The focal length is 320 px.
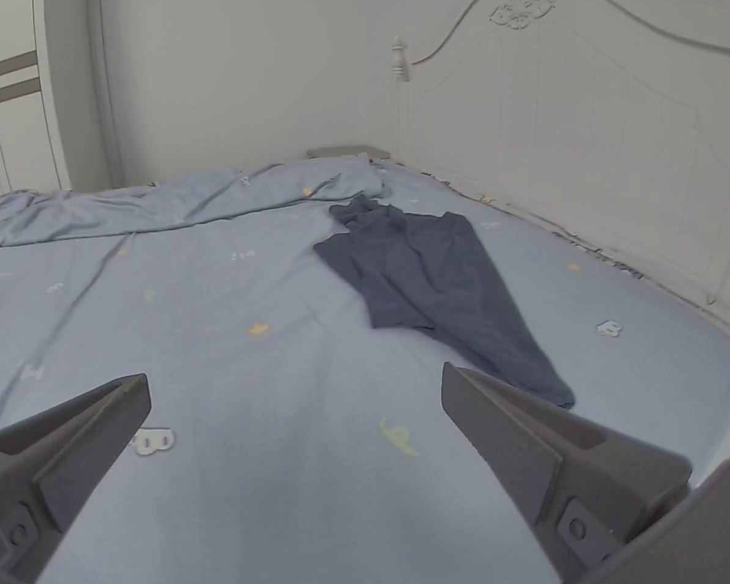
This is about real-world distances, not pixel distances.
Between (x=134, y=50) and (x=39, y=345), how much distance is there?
5.626 feet

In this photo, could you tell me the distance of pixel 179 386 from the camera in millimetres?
326

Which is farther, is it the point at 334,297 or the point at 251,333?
the point at 334,297

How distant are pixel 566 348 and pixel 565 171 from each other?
1.655 ft

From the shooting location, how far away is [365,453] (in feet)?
0.966

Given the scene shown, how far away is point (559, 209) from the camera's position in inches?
29.54

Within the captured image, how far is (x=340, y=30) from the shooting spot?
144.9 centimetres

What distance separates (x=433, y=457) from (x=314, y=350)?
0.188m

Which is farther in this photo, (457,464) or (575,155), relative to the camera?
(575,155)

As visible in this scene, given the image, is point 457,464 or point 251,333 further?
point 251,333

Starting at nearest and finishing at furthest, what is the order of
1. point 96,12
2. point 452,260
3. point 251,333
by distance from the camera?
point 251,333
point 452,260
point 96,12

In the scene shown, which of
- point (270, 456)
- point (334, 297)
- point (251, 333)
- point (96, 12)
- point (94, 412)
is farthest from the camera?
point (96, 12)

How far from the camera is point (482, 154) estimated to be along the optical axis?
937 mm

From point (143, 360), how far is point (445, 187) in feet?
3.270

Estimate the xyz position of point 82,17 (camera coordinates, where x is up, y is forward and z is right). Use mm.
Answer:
(1347, 766, -1375)

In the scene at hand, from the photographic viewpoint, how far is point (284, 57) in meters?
1.418

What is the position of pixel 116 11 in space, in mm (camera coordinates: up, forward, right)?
(1445, 883, -1255)

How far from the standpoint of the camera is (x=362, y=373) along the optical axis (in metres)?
0.379

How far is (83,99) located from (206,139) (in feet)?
2.376

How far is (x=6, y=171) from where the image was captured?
2.446 feet

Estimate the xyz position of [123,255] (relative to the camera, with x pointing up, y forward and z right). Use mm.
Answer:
(61, 568, -532)

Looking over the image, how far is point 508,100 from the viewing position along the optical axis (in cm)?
77.4

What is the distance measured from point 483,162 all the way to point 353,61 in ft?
4.023
